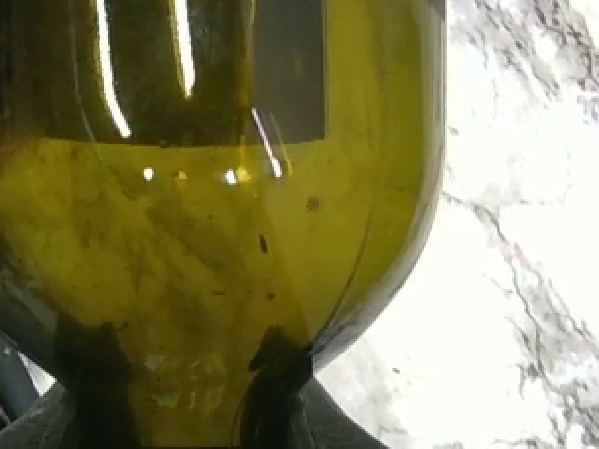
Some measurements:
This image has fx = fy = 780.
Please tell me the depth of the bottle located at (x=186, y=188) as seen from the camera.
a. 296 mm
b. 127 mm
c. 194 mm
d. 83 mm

d

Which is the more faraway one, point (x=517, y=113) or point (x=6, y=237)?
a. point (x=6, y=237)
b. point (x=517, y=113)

b

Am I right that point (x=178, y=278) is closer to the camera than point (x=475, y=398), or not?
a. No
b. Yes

b

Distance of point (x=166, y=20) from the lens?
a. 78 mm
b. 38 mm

a

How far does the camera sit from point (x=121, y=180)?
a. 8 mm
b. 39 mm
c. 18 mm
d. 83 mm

d

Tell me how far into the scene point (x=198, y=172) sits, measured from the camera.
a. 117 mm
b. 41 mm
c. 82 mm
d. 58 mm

c

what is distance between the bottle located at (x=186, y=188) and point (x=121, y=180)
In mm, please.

7 mm.

